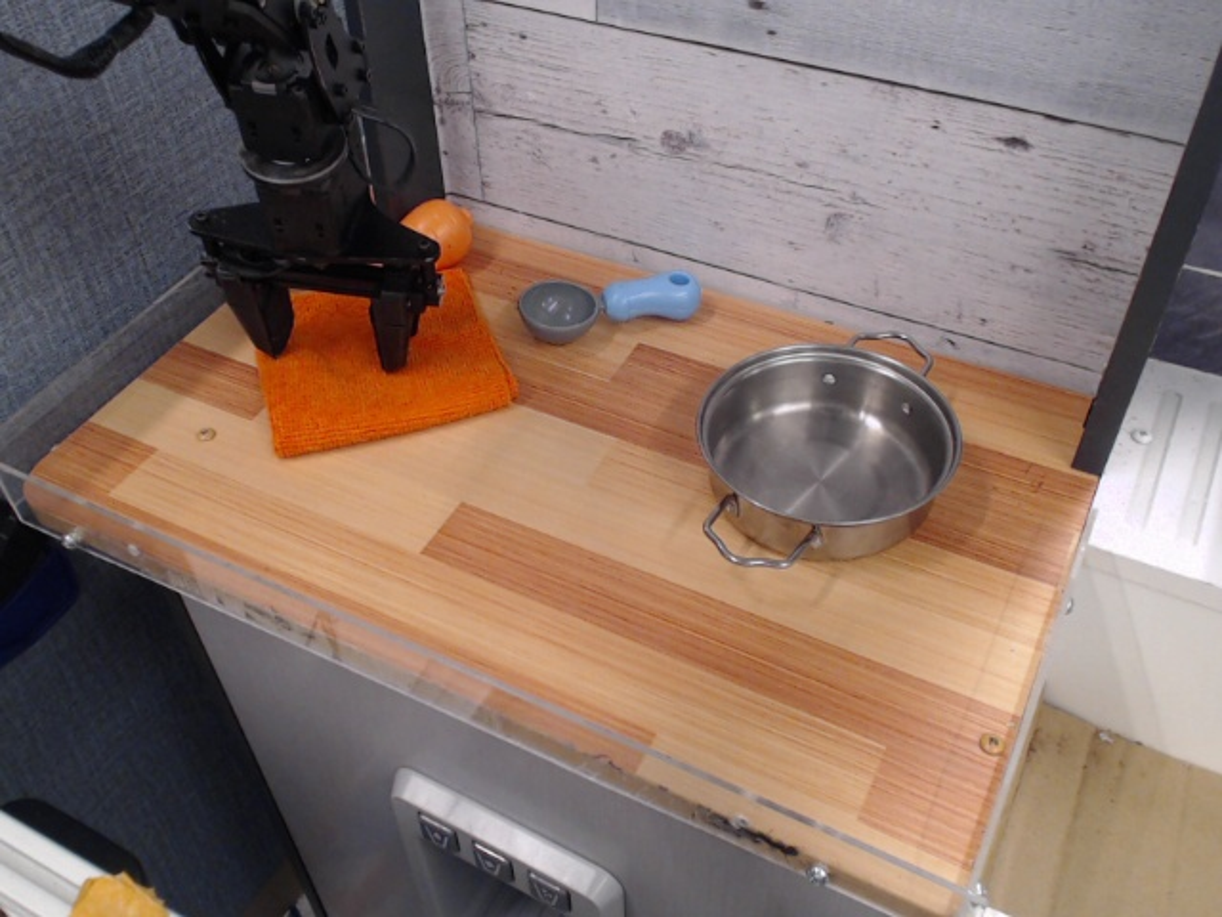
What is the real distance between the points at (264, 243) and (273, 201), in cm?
3.0
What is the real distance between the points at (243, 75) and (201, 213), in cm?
8.8
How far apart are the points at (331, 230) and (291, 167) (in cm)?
3.1
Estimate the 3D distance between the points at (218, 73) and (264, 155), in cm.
3.2
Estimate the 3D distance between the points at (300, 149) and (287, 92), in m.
0.023
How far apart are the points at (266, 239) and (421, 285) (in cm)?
6.3
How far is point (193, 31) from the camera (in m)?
0.380
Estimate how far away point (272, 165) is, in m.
0.423
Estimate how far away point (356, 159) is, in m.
0.458
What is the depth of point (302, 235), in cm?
45.1
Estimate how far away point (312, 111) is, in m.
0.401
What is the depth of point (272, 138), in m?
0.413
